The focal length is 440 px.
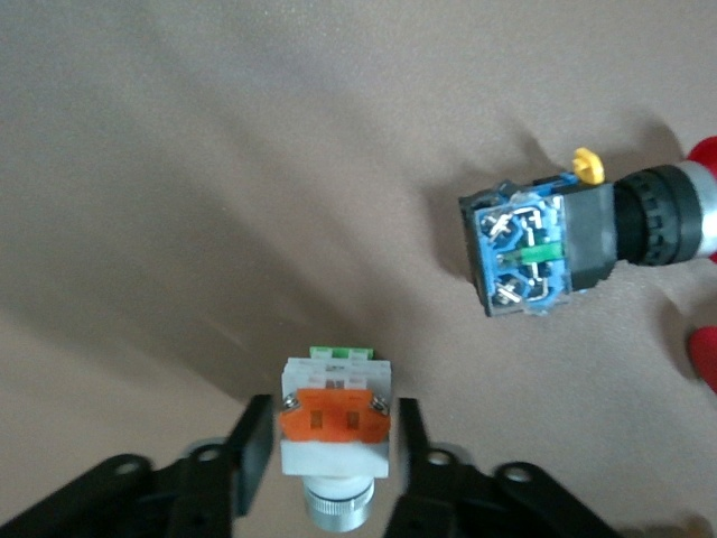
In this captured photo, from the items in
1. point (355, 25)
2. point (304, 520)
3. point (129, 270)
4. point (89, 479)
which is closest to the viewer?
point (89, 479)

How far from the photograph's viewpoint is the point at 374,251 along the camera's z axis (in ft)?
0.49

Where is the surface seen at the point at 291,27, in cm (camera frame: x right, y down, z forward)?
(-2.1, -7.3, 12.8)

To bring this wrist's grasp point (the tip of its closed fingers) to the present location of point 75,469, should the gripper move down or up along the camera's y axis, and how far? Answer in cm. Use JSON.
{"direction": "down", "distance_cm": 1.9}

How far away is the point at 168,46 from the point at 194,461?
12.0 cm

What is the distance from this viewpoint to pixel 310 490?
144 millimetres

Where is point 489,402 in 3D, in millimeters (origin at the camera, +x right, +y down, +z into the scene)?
(49, 49, 165)

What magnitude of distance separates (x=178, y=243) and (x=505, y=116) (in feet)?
0.38

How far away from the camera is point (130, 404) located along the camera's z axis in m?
0.17

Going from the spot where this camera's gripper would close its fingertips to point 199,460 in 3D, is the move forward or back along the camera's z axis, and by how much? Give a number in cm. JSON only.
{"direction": "back", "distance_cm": 5.0}

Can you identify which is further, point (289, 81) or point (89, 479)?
point (289, 81)

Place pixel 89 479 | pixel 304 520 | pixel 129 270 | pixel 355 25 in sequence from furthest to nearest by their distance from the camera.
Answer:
pixel 304 520 → pixel 129 270 → pixel 355 25 → pixel 89 479

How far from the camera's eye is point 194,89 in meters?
0.13

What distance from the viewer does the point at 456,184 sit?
14.1 cm

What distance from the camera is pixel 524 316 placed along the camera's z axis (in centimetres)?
15.5

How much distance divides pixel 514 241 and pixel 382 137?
0.172 feet

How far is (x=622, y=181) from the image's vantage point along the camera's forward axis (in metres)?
0.12

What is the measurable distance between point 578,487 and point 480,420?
2.12 inches

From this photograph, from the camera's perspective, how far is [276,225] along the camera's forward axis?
0.15 meters

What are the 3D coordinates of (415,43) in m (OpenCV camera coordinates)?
(0.016, -0.069, 0.128)

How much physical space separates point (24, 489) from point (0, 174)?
0.436 ft

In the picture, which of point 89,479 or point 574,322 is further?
point 574,322

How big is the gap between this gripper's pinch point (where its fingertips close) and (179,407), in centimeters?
6.2

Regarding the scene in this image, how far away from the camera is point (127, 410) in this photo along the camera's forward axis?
17.0 cm

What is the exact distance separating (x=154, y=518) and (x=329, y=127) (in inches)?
4.62

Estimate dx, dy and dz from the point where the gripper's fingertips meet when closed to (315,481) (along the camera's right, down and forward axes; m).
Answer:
(-0.005, 0.005, -0.024)

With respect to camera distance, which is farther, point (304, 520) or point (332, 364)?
point (304, 520)
